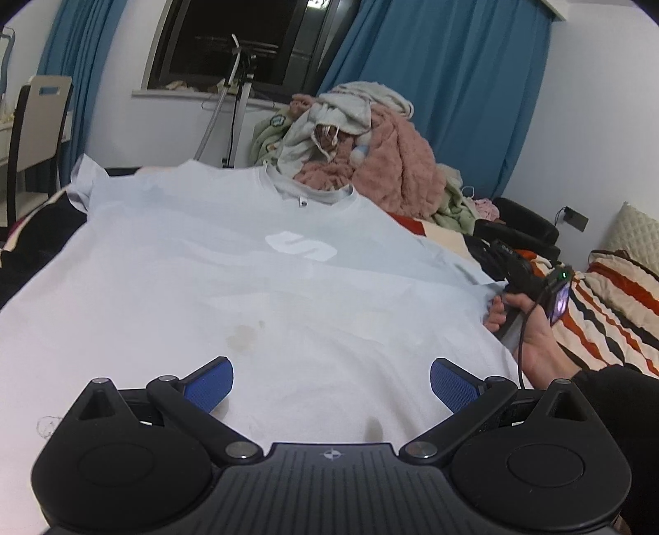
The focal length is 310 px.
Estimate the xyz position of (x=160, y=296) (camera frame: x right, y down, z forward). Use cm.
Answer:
(-15.1, 0.8, 23.9)

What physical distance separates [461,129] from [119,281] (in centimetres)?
194.3

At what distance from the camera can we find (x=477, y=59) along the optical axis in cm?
134.5

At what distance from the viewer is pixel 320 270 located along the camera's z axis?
356mm

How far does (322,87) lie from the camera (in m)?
1.322

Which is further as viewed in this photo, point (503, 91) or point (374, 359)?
point (503, 91)

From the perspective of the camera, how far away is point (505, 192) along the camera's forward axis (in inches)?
73.93

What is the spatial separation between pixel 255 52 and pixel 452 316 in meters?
1.714

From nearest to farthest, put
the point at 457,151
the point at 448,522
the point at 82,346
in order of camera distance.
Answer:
the point at 448,522
the point at 82,346
the point at 457,151

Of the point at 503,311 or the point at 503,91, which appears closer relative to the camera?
the point at 503,311

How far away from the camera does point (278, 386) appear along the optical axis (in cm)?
21.0

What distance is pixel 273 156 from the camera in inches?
47.89

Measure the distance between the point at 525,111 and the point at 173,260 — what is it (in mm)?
2301

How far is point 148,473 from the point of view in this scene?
0.046 metres

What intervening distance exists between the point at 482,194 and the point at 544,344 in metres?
1.881

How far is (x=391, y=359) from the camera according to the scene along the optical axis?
264 millimetres

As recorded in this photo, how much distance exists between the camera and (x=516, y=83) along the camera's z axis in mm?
1445

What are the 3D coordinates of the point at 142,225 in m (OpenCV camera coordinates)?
(-0.230, -0.074, 0.315)

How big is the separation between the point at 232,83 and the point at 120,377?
1352 mm

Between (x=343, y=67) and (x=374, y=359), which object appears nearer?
(x=374, y=359)

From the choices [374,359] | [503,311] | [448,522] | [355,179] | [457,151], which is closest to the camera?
[448,522]

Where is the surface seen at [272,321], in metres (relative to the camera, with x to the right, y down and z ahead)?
(-0.053, 0.031, 0.267)

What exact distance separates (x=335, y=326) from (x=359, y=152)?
1004 millimetres
